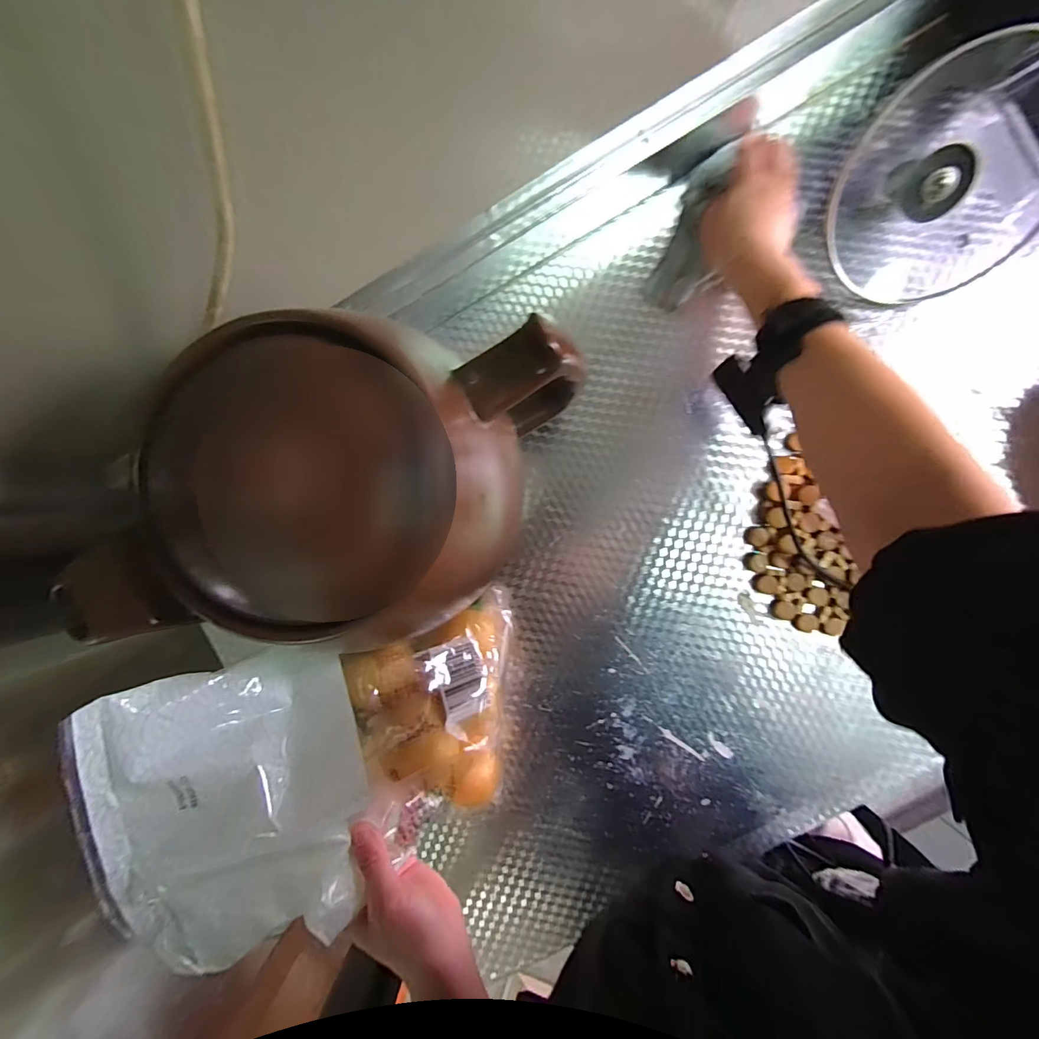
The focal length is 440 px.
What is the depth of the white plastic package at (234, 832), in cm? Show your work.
Endpoints: (81, 850), (369, 779)
True size ≈ 18.1 cm
Size in pixels = √((369 − 81)² + (850 − 779)²) = 297 px
Depth = focal length × true size ÷ size in pixels = 440 × 18.1 ÷ 297 = 26.8 cm
